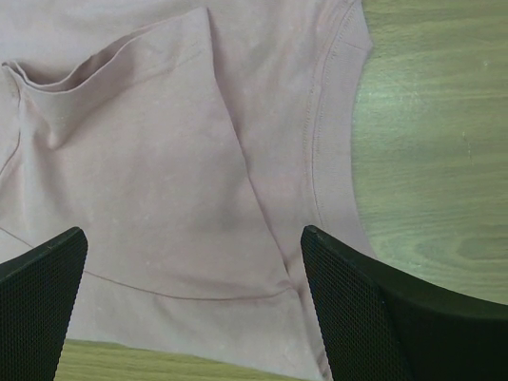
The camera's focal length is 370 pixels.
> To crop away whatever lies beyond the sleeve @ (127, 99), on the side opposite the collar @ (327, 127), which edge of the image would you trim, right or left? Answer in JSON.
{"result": "left"}
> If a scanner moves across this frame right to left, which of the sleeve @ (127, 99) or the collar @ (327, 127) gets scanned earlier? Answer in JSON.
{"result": "the collar"}
